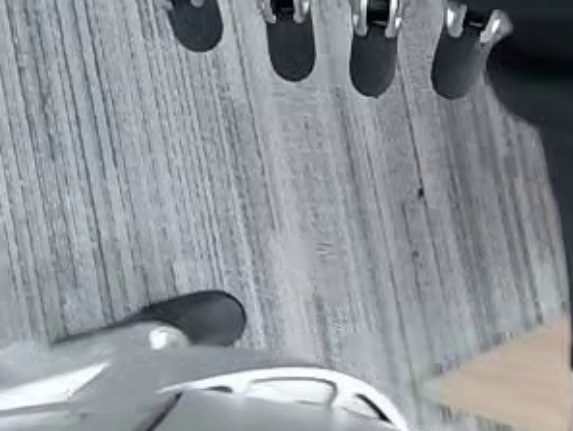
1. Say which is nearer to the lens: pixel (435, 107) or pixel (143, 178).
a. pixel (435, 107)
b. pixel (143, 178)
b
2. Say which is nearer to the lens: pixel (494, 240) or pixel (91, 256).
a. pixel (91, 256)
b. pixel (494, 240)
a
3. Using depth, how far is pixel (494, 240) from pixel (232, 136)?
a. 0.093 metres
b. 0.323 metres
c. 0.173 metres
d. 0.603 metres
b
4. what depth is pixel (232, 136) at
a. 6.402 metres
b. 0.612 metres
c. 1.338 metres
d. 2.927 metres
b
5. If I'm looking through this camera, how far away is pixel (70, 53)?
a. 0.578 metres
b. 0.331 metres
a
